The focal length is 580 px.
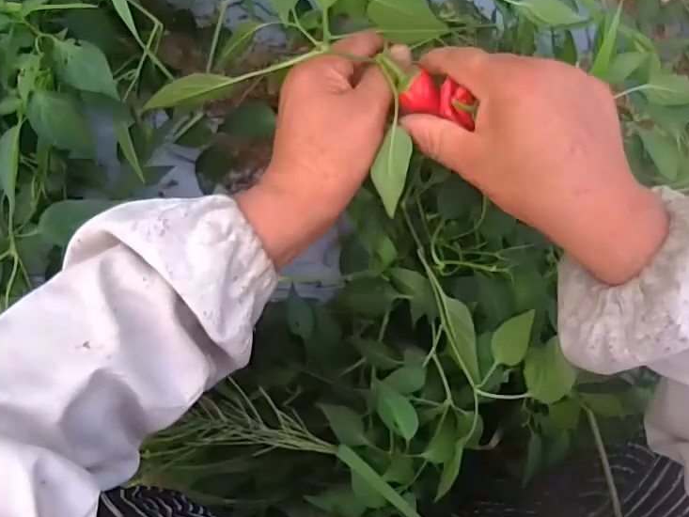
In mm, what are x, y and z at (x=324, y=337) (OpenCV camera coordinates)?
(-17, 67, 489)

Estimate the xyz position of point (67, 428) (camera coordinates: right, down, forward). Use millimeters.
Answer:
(-127, 76, 233)

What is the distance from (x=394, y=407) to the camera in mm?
360

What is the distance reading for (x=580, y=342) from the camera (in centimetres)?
27.6

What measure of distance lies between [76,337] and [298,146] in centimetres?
15.5

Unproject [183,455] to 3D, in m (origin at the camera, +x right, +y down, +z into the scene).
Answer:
(-0.154, 0.186, 0.513)

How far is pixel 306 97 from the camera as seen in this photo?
0.315m

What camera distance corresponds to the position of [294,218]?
0.309 metres

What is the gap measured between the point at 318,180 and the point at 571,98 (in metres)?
0.139

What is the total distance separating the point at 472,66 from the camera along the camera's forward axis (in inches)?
10.93

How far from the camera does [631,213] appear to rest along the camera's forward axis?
252 millimetres

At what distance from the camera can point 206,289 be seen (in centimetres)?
27.6

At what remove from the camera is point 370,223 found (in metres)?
0.395

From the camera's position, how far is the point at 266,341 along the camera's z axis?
0.518 m
